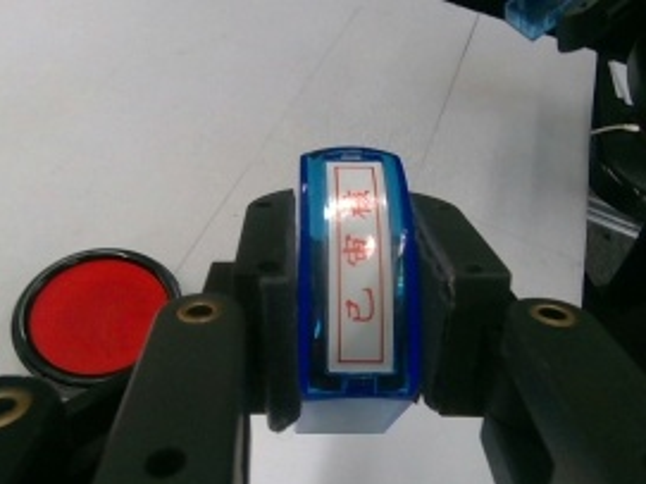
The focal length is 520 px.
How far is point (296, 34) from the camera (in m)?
0.382
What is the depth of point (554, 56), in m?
0.426
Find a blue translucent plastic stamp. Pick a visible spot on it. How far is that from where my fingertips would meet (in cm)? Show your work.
Where the fingertips would meet: at (335, 263), depth ~ 10.8 cm
Blue translucent plastic stamp: at (358, 306), depth ~ 9.3 cm
Ahead = object depth - fingertip depth = 9.3 - 10.8 = -1.5 cm
Right of the fingertips ~ 0.4 cm
Down from the fingertips ~ 0.8 cm
Distance = sqrt(ahead**2 + right**2 + down**2) = sqrt((-1.5)**2 + 0.4**2 + 0.8**2) = 1.7 cm
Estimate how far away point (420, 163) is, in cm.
32.2
